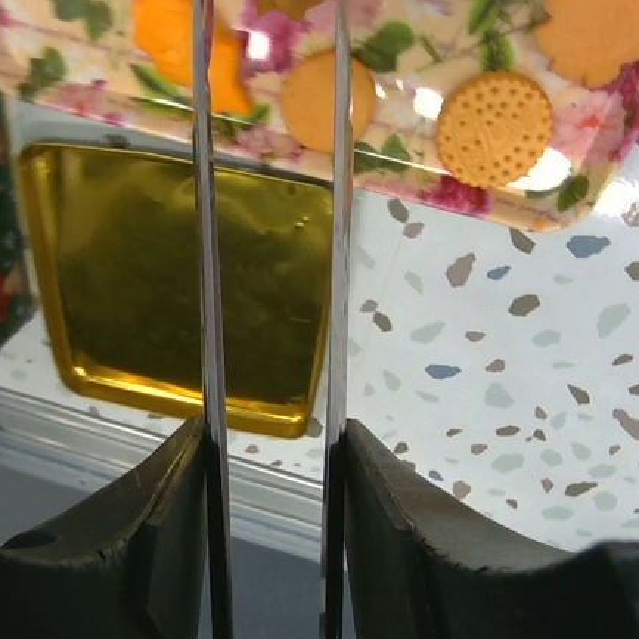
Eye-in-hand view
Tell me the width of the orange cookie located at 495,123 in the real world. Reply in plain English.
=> Width-wise, the orange cookie located at 495,123 comes in at 4.7 cm.
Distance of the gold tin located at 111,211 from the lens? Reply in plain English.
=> Judging by eye, the gold tin located at 111,211 is 32.2 cm from the camera.
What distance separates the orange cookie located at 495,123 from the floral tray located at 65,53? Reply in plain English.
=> From the orange cookie located at 495,123 to the floral tray located at 65,53 it is 20.0 cm.
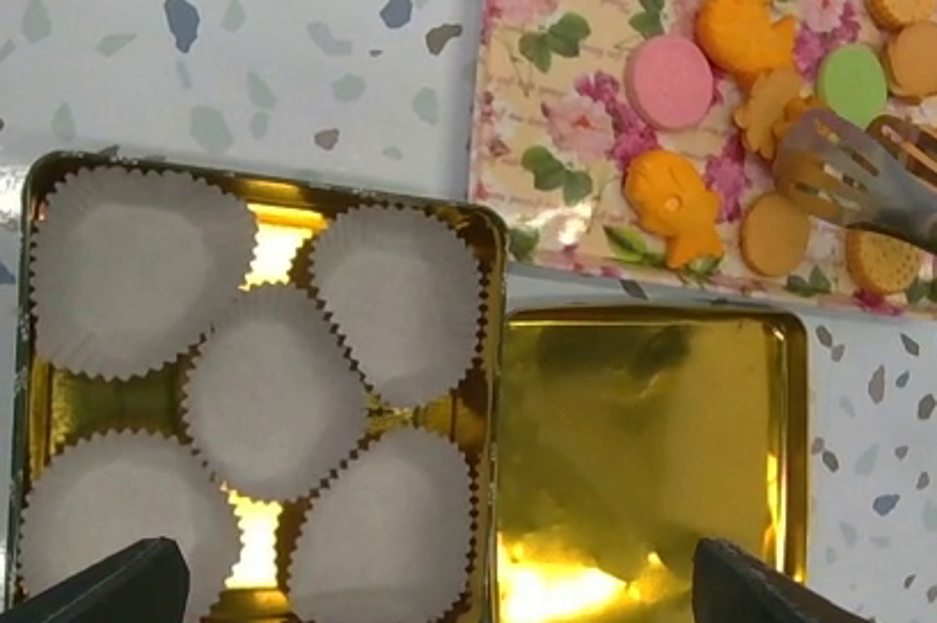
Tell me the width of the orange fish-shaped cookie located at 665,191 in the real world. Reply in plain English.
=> Width-wise, the orange fish-shaped cookie located at 665,191 comes in at 3.4 cm.
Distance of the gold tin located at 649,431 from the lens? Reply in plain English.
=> Judging by eye, the gold tin located at 649,431 is 43.3 cm from the camera.
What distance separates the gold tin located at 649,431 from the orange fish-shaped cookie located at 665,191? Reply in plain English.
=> From the gold tin located at 649,431 to the orange fish-shaped cookie located at 665,191 it is 11.4 cm.
